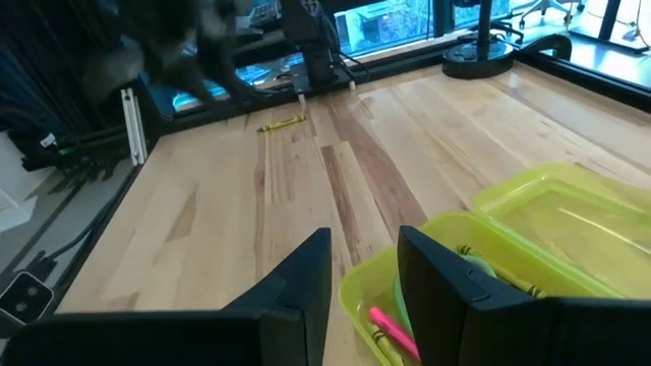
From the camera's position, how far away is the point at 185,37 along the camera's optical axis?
0.287m

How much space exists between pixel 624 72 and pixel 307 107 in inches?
101.92

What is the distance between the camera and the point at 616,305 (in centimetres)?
3.5

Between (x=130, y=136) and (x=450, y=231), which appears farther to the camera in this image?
(x=130, y=136)

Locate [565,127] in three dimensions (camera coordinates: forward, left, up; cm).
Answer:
(42.0, -30.1, 7.2)

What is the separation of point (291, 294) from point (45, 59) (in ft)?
9.145

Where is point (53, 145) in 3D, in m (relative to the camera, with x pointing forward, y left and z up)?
(0.670, 0.572, 0.077)

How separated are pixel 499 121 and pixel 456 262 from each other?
453 mm

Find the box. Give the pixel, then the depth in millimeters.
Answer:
(488,253), 277 millimeters

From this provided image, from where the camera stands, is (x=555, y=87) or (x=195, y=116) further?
(x=195, y=116)

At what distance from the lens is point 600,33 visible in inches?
104.56

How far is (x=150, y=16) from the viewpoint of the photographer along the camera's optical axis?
0.893ft

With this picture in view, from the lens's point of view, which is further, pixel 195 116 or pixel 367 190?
pixel 195 116

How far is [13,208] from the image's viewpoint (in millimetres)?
2366

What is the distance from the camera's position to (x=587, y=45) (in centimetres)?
267.0

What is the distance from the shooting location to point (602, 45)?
8.522 feet

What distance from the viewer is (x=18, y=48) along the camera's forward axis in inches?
78.34

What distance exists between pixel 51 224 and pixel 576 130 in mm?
2699
